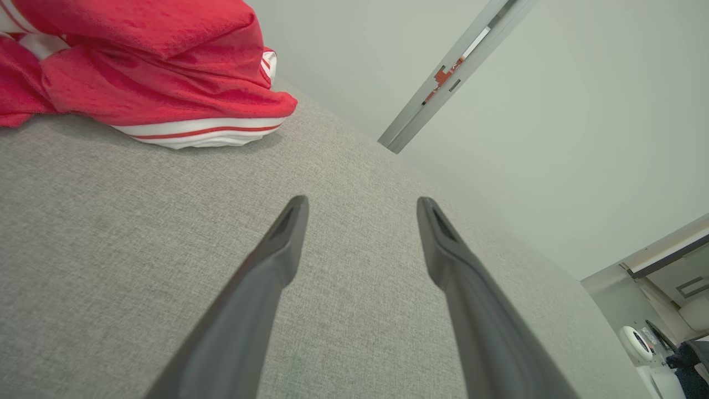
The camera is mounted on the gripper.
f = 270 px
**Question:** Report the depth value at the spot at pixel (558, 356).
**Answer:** 32.4 cm

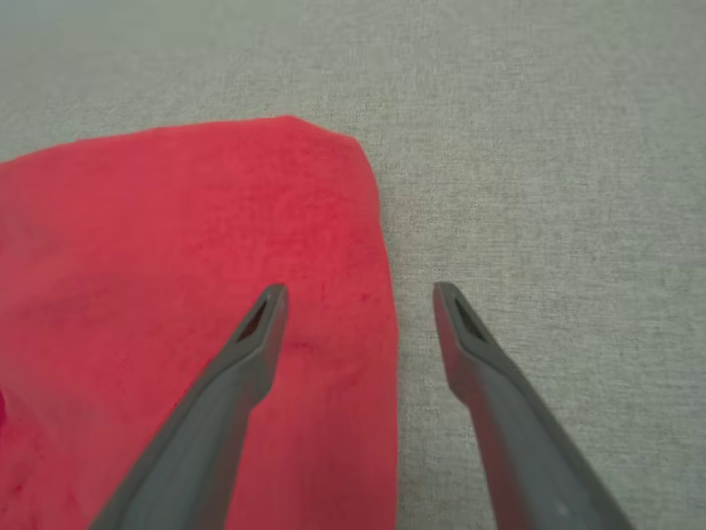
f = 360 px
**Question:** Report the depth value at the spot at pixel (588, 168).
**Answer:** 16.9 cm

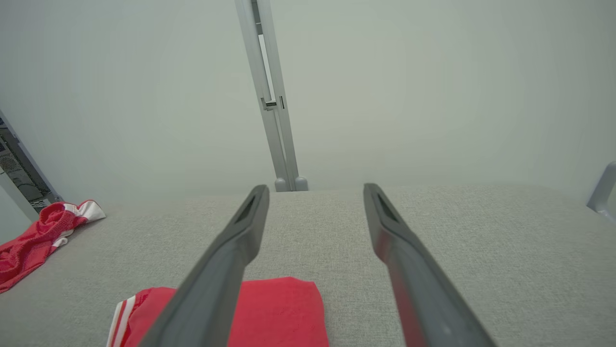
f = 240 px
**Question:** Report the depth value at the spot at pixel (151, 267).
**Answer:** 32.9 cm

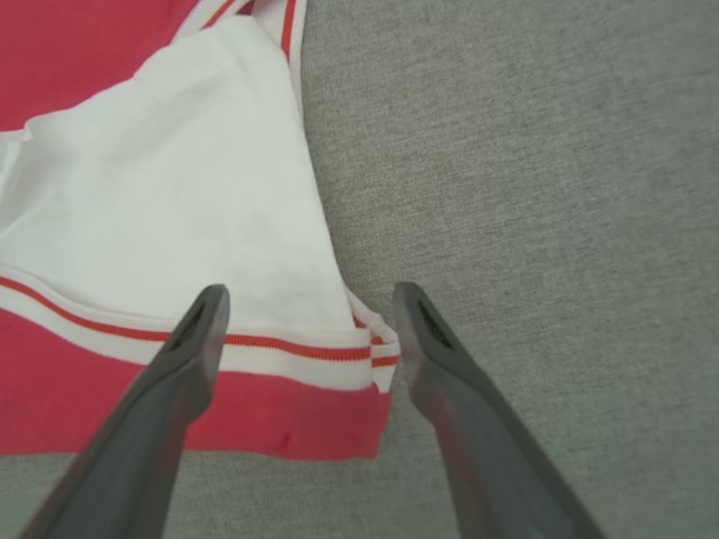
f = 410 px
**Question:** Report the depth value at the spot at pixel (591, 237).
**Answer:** 13.9 cm

